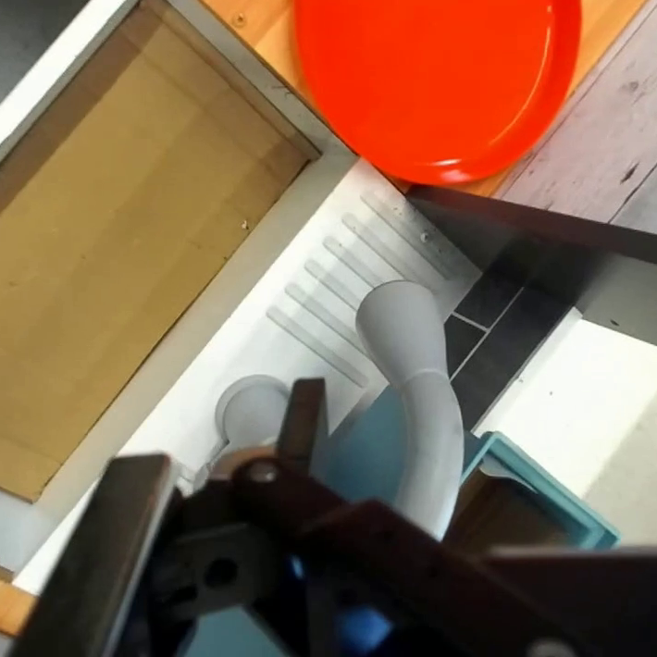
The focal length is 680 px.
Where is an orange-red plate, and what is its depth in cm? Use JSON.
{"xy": [438, 68], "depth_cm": 41.1}
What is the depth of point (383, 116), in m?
0.405
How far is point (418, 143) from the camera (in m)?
0.417
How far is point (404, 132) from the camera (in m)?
0.412
